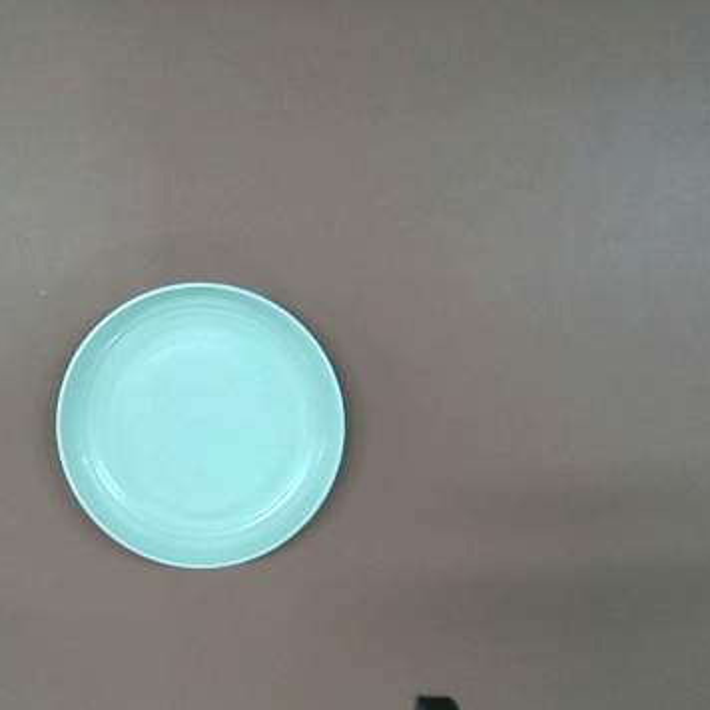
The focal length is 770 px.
**Question:** teleop here, will the green plate at (x=202, y=413) fit between the pads at 10 centimetres open? Reply YES or NO.
**Answer:** NO

**Question:** Find the depth of the green plate at (x=202, y=413). No need to be exact.
**Answer:** 55 centimetres

